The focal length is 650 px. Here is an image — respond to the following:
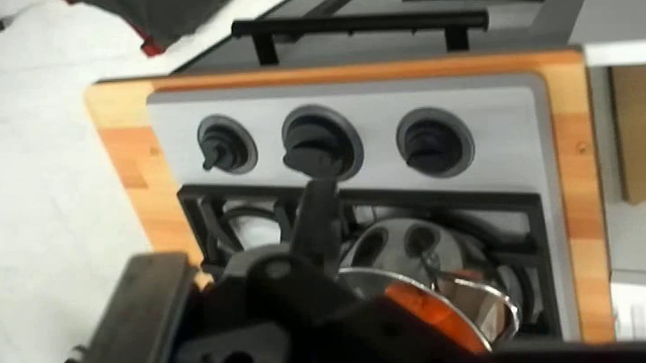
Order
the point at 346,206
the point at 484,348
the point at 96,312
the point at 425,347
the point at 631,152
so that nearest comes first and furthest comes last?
the point at 425,347 < the point at 484,348 < the point at 631,152 < the point at 346,206 < the point at 96,312

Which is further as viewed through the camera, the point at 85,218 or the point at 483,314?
the point at 85,218

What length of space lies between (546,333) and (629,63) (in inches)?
7.39

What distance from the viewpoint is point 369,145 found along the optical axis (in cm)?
43.0

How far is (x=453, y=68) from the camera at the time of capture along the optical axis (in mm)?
398

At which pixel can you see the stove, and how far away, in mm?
(366, 105), 415 mm

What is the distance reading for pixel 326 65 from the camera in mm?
456

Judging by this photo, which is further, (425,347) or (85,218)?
(85,218)

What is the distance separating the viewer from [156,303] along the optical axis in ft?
0.356

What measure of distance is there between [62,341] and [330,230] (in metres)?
2.229

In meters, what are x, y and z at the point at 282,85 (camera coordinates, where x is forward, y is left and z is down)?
(0.462, 0.028, -0.068)

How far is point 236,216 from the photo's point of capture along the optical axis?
50.6 centimetres

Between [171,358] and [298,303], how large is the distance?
0.021m

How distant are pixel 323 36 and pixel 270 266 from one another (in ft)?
1.422

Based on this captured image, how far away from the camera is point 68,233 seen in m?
1.830

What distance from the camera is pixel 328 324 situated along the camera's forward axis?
0.314 feet

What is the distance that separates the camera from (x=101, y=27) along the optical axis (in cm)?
137.6

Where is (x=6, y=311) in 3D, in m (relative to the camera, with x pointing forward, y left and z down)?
(2.212, 0.972, 0.400)
